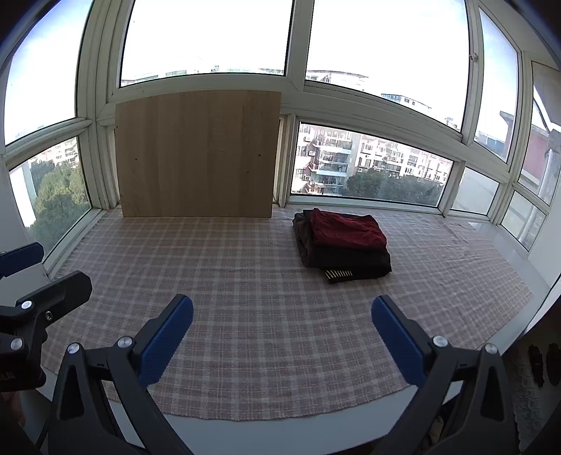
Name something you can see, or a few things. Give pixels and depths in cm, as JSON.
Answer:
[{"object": "plaid cloth", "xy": [267, 287], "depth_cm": 47.0}, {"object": "wooden board", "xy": [198, 154], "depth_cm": 59.1}]

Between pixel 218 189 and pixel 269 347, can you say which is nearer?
pixel 269 347

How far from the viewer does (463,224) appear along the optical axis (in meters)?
0.90

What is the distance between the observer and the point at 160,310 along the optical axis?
376 mm

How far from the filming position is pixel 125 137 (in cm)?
51.5

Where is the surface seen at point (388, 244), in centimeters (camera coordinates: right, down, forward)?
(35.5, 3.7, 65.8)

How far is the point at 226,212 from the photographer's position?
0.69m

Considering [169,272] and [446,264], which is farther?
[446,264]

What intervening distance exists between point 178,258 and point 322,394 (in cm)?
45.4

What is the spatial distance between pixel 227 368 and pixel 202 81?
2.424ft

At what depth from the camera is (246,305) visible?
424 millimetres

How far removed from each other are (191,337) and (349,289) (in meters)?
0.36

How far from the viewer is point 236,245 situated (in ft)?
1.91

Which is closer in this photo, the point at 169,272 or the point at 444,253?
the point at 169,272

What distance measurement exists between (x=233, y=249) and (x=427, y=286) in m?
0.56

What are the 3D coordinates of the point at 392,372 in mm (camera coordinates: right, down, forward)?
(208, 263, 304)

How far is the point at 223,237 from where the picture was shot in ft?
1.99

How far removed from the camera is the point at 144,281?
0.43 m
